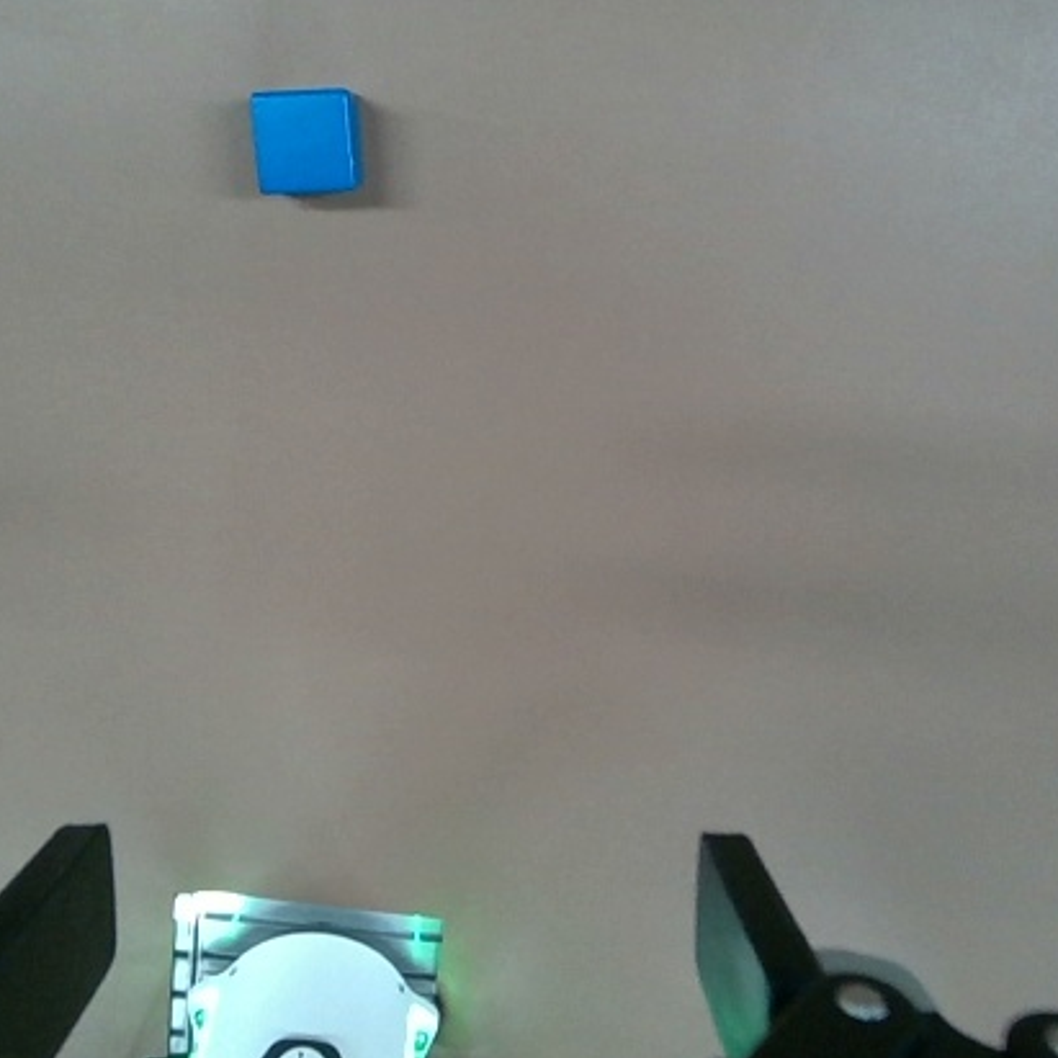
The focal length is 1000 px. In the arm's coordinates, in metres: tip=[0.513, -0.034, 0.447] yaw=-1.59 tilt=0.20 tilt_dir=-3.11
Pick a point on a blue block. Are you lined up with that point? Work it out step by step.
Blue block: at (307, 129)
Where the gripper would land: (448, 357)
Error right in the picture ≈ -0.067 m
Error up in the picture ≈ 0.126 m
Picture right, in the arm's axes = (cos(yaw), sin(yaw)) = (cos(-1.59), sin(-1.59)) = (-0.019, -1.000)
Picture up, in the arm's axes = (-sin(yaw), cos(yaw)) = (1.000, -0.019)
Move = error right * picture right + error up * picture up = -0.067 * (-0.019, -1.000) + 0.126 * (1.000, -0.019) = (0.127, 0.065) m
Goal = tip + move = (0.513, -0.034) + (0.127, 0.065) = (0.640, 0.031) m
Length of the move = sqrt(0.127^2 + 0.065^2) = 0.143 m
Lined up (within 0.02 m)? 0.143 >= 0.02, so no
